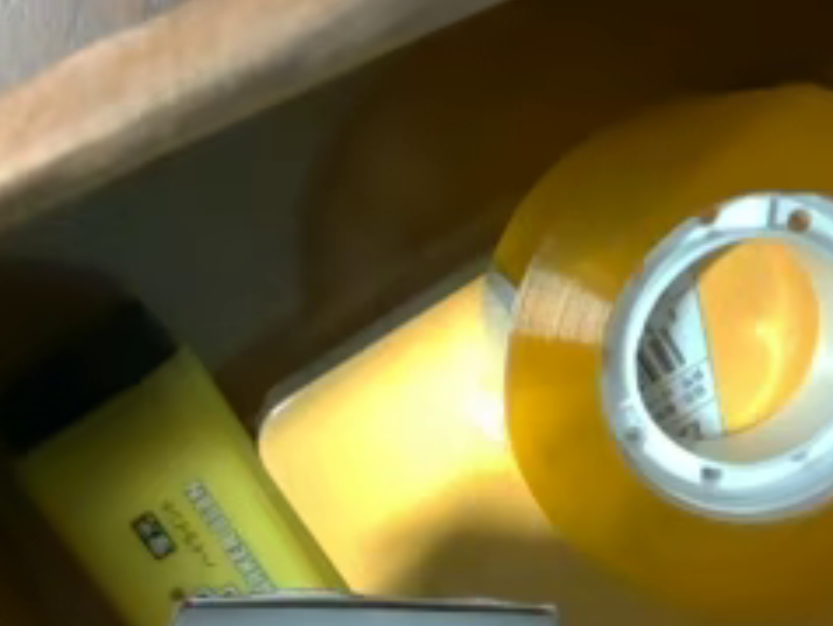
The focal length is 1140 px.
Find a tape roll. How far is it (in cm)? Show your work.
Location: (764, 365)
Edges: (747, 94), (783, 614)
Span in the image = sqrt((783 - 747)^2 + (614 - 94)^2) = 521 px
Real span ≈ 6.2 cm
Distance = focal length * real span / span in the image = 1140 * 6.2 / 521 = 13.6 cm
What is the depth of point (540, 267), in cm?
13.2
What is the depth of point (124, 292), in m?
0.143
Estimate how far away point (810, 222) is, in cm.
12.8
